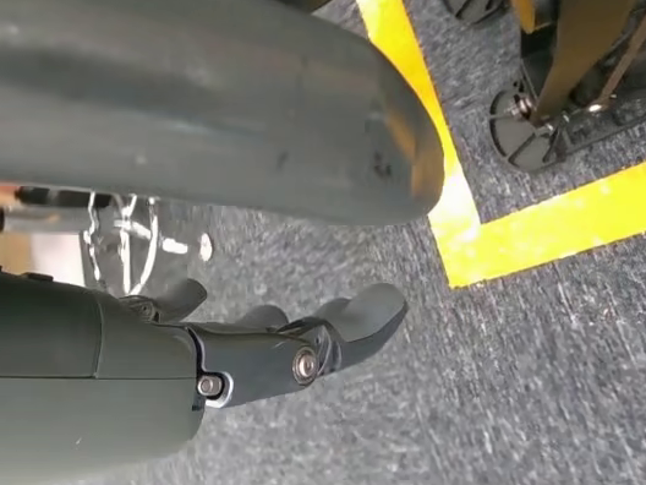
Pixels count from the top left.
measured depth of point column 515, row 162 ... 0.733 meters
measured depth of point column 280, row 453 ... 1.069 meters
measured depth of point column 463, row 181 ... 0.795 meters
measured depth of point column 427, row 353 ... 0.844 meters
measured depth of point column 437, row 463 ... 0.839 meters
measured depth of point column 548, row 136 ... 0.694 meters
